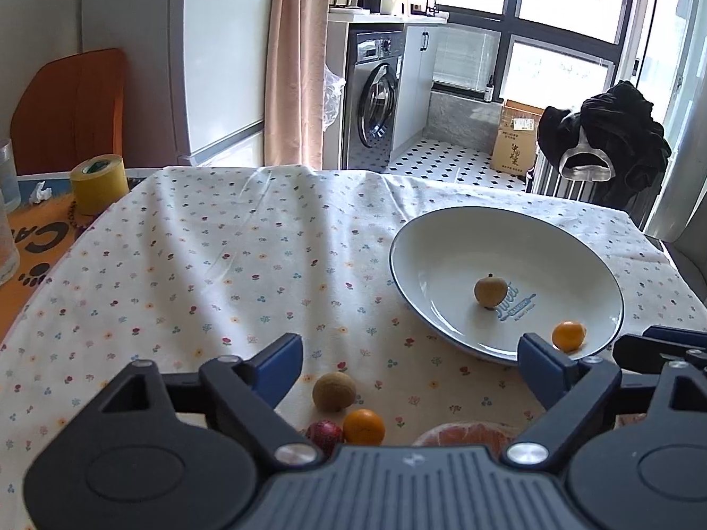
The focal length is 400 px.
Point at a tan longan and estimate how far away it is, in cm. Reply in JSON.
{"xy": [490, 288], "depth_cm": 32.5}
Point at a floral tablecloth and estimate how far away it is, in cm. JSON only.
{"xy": [204, 263], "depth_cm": 33.2}
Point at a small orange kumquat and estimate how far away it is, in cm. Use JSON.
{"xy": [568, 335], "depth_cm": 27.9}
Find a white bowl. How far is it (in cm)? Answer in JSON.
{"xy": [417, 257], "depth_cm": 35.0}
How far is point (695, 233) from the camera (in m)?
1.055
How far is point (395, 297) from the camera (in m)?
0.333
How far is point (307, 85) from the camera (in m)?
1.199
